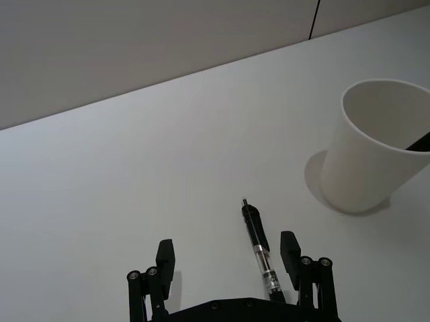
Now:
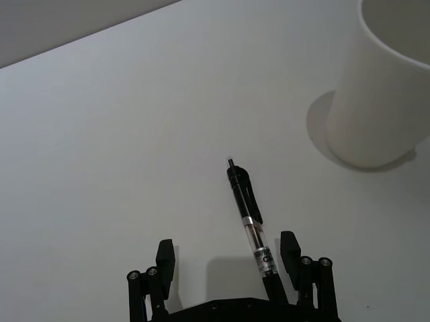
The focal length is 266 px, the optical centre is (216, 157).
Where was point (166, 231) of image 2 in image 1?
[192, 256]
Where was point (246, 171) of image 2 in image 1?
[257, 209]
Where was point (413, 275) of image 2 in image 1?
[390, 300]
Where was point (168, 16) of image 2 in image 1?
[193, 80]
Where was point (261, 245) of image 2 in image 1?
[269, 268]
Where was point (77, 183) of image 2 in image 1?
[117, 212]
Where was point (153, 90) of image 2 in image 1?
[181, 140]
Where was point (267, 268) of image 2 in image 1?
[273, 286]
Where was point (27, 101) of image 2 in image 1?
[76, 142]
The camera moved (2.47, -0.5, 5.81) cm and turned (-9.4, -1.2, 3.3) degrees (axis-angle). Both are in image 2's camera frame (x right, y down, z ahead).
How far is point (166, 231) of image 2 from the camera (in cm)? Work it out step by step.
Same point in image 1: (192, 256)
Lens distortion: small
With the camera's turn undone = (192, 256) rotated by (9.4, 1.2, -3.3) degrees = (203, 210)
Disparity in x = 203 - 166 = 37 px
Pixels from centre = 203 - 216 = -13 px
Depth = (focal length * move right - pixels from centre * move ahead) / disparity = (266 * 2.47 - (-13) * 5.81) / 37 = (657.02 - (-75.53)) / 37 = 732.55 / 37 = 19.8 cm
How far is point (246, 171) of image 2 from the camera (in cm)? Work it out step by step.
Same point in image 1: (257, 209)
Lens distortion: small
With the camera's turn undone = (257, 209) rotated by (9.4, 1.2, -3.3) degrees = (264, 162)
Disparity in x = 264 - 246 = 18 px
Pixels from centre = 264 - 216 = 48 px
Depth = (focal length * move right - pixels from centre * move ahead) / disparity = (266 * 2.47 - 48 * 5.81) / 18 = (657.02 - 278.88) / 18 = 378.14 / 18 = 21.0 cm
